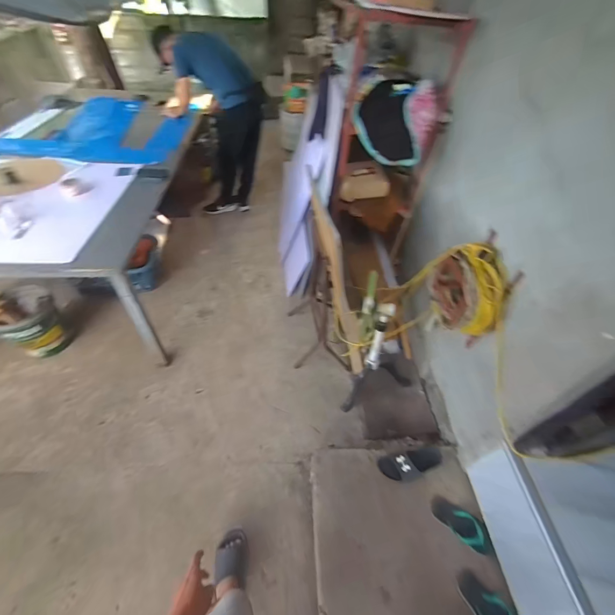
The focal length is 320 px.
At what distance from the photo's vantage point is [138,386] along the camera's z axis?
177.7 cm

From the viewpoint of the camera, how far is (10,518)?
1.35 m

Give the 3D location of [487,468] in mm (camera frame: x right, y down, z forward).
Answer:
(628, 561, 1110)

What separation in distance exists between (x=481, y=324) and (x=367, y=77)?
135.3 cm

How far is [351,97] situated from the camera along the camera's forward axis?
1401mm

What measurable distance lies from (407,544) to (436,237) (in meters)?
1.26

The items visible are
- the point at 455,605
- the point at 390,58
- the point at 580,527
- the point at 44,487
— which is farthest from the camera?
the point at 390,58

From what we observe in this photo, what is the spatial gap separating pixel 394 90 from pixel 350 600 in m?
2.09

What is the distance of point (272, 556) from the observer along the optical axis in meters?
1.30

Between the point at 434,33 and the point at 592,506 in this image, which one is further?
the point at 434,33

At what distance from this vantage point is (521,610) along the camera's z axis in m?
1.02

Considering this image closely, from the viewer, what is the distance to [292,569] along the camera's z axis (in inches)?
50.35

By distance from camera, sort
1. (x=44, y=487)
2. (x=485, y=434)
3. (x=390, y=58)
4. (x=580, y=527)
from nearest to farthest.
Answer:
1. (x=580, y=527)
2. (x=485, y=434)
3. (x=44, y=487)
4. (x=390, y=58)

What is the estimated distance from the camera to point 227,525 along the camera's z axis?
1317mm

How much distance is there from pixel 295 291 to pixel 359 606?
1526mm

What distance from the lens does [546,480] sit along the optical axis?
1.03 meters

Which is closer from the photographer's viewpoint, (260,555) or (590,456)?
(590,456)

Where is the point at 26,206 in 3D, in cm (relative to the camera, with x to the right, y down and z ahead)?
(-127.5, -45.8, 144.7)

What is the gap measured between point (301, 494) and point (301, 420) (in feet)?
1.09

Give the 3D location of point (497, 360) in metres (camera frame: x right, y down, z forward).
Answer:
(0.679, 0.191, 1.140)

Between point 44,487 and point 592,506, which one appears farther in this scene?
point 44,487

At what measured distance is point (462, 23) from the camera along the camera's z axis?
133.2cm

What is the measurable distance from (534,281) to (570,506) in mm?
722
